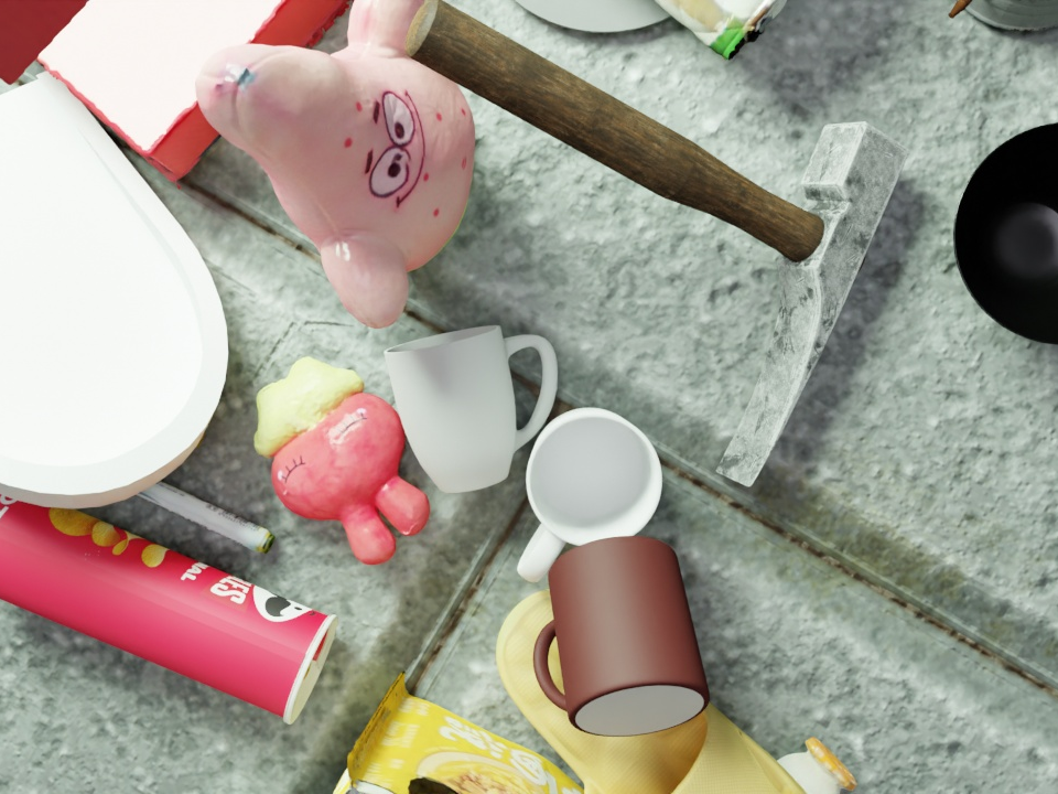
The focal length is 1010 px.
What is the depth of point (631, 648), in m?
0.513
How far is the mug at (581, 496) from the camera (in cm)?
59.4
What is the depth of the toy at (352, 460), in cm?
62.7
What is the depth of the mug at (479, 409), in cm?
61.6
